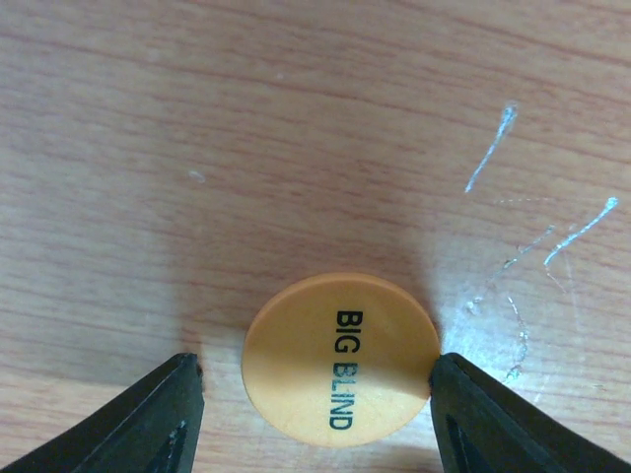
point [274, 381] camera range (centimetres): 9
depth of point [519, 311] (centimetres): 9
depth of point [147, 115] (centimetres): 8
